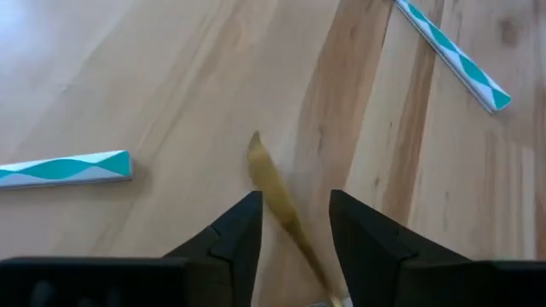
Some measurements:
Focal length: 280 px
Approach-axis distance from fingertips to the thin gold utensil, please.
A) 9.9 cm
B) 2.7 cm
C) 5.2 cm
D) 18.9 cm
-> C)
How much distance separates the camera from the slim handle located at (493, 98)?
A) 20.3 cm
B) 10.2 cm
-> A)
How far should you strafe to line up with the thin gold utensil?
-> 1.4 cm left
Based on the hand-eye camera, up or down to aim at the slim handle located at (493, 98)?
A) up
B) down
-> A)
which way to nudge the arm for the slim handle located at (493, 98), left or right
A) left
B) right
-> B)
